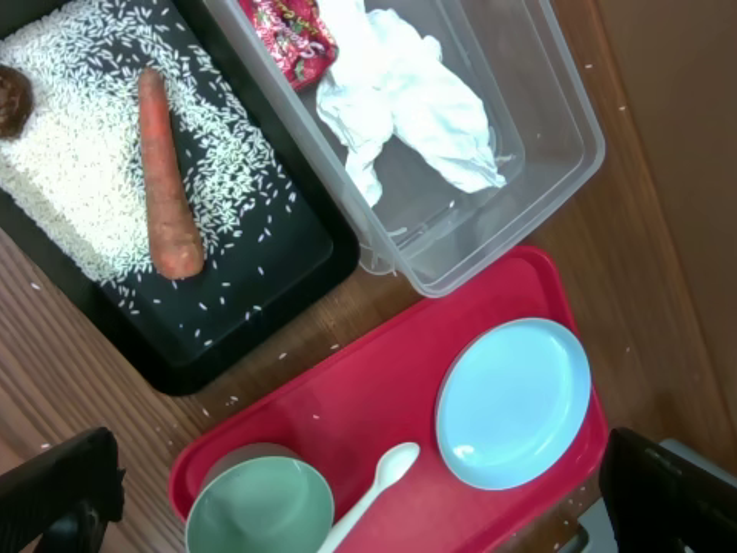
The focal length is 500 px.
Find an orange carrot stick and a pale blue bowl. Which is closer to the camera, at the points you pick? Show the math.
Orange carrot stick: at (175, 254), depth ≈ 34.2 cm
Pale blue bowl: at (513, 398), depth ≈ 52.0 cm
Depths: 34.2 < 52.0
Closer to the camera: orange carrot stick
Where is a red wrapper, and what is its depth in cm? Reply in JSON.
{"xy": [306, 43], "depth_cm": 35.2}
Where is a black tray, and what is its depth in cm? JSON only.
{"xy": [306, 258], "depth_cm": 41.4}
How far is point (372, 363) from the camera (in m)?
0.455
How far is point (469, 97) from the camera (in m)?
0.375
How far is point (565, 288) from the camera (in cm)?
51.8
